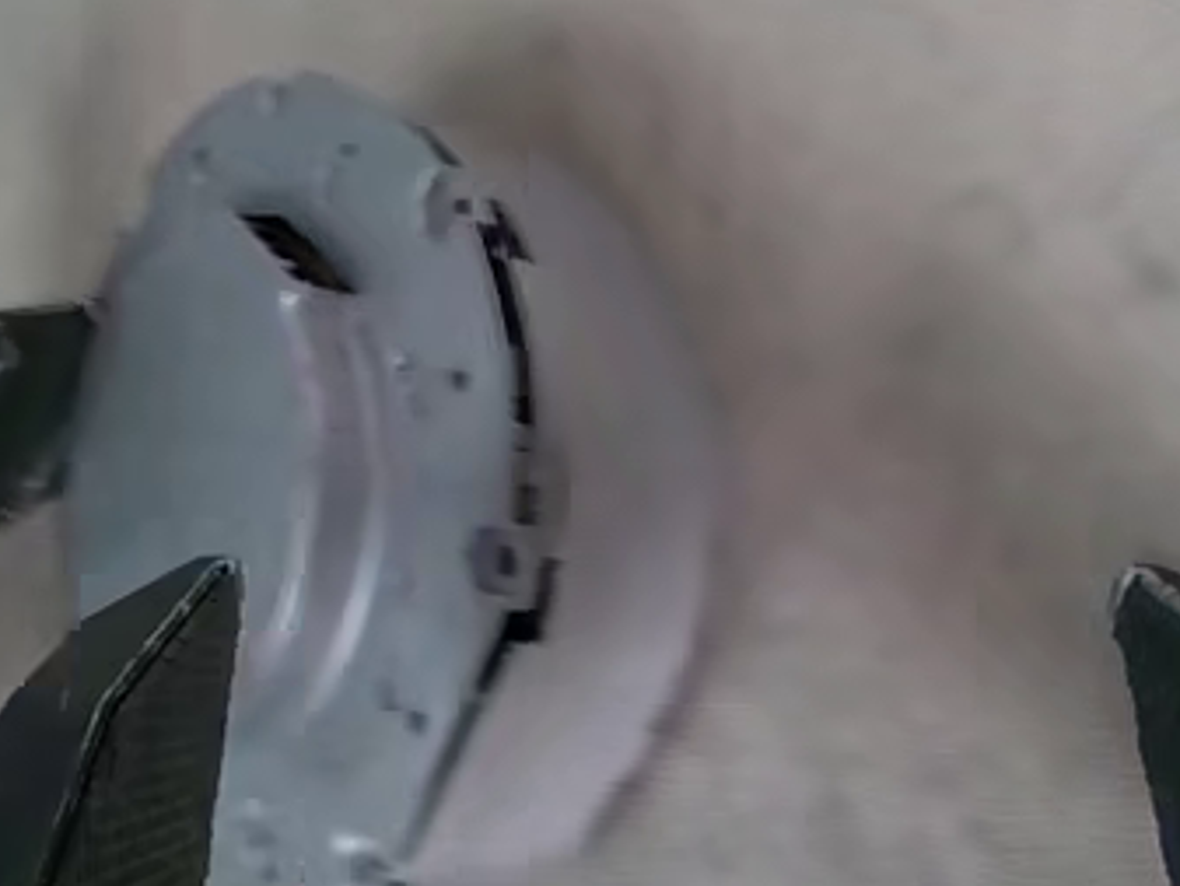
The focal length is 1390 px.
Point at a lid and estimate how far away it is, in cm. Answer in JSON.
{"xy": [351, 481], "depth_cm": 12.4}
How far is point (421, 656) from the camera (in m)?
0.12
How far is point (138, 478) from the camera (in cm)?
14.6
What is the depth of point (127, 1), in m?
0.23
